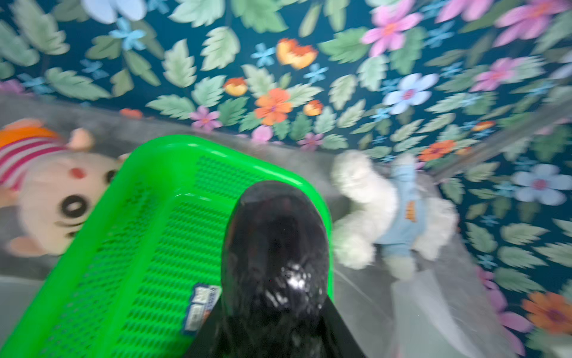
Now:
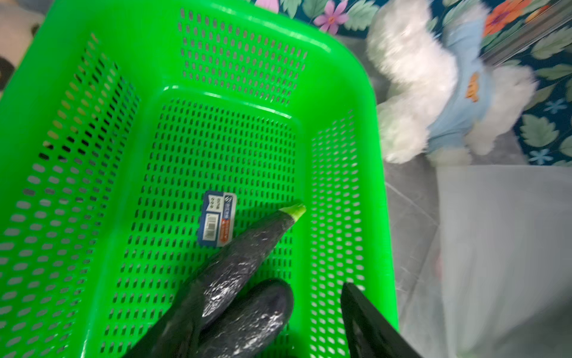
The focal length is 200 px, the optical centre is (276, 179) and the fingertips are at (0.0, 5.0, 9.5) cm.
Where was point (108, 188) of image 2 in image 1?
[120, 279]
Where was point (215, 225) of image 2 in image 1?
[198, 315]
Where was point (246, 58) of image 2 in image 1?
[238, 182]
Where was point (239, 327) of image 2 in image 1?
out of view
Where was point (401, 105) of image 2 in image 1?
[353, 225]
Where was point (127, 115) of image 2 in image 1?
[147, 219]
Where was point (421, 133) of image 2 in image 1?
[368, 249]
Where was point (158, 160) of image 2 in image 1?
[162, 254]
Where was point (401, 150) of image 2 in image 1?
[354, 260]
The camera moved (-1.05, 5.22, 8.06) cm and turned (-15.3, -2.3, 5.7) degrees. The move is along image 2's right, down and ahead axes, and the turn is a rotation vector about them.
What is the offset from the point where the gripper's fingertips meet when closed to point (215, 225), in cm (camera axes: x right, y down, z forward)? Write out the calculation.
In image 1: (198, 315)
Lens distortion: small, but non-square pixels can throw off triangulation
Estimated depth ≈ 21.3 cm
Right of the camera ≈ -6.4 cm
Down from the camera ≈ 4.5 cm
From the fingertips = (right, down, depth) − fingertips = (-6.4, 4.5, 21.3) − (0.0, 5.0, 9.5) = (-6.4, -0.5, 11.8) cm
Between the fingers? no
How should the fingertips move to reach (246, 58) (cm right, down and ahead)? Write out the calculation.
In image 1: (238, 182)
Lens distortion: small, but non-square pixels can throw off triangulation
Estimated depth ≈ 21.6 cm
Right of the camera ≈ -3.2 cm
Down from the camera ≈ -12.3 cm
From the fingertips = (right, down, depth) − fingertips = (-3.2, -12.3, 21.6) − (0.0, 5.0, 9.5) = (-3.2, -17.3, 12.1) cm
Between the fingers? no
